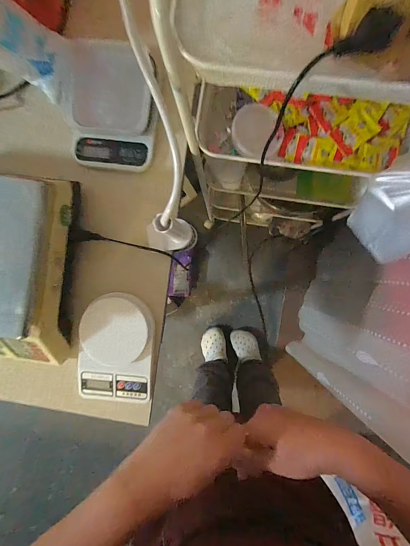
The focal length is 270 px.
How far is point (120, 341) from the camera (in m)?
0.439
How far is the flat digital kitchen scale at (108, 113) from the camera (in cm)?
44.2
